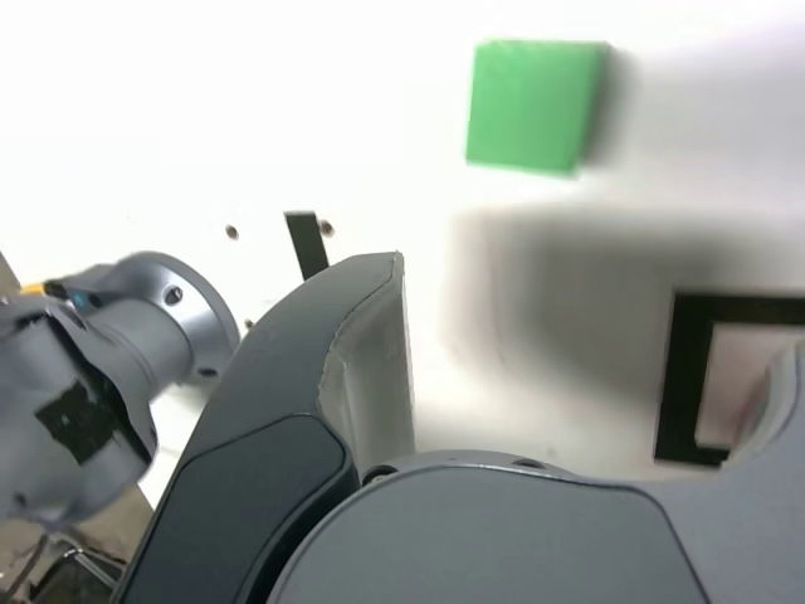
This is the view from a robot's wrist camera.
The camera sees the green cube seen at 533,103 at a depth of 16.1 cm.
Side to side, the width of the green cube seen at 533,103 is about 4.0 cm.
